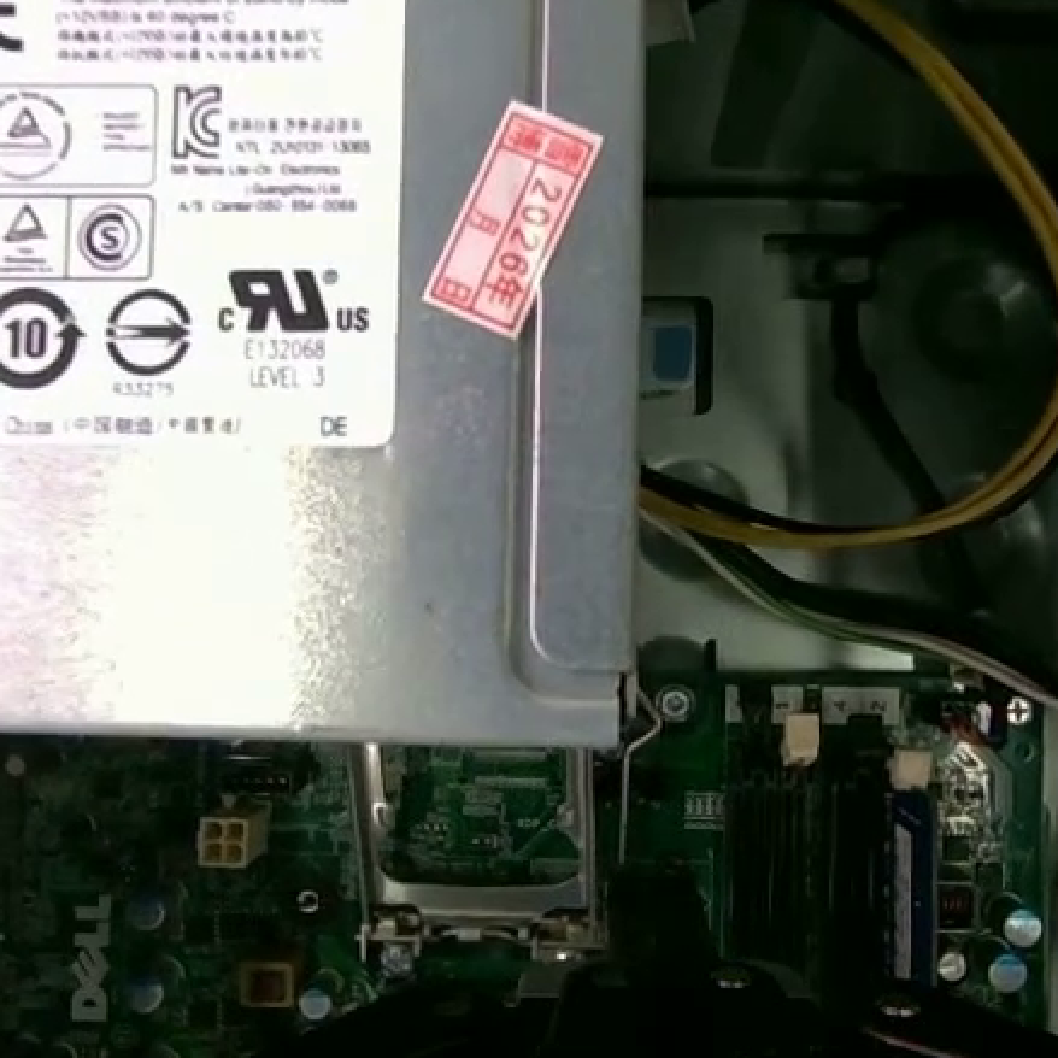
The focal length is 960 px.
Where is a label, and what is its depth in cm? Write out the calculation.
Location: (541, 157)
Opposite edges: (469, 319), (558, 118)
Size in pixels = √((558 - 469)² + (319 - 118)²) = 220 px
True size ≈ 1.5 cm
Depth = focal length × true size / size in pixels = 960 × 1.5 / 220 = 6.5 cm
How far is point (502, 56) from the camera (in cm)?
6.5
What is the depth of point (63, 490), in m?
0.064
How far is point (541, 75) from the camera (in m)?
0.065
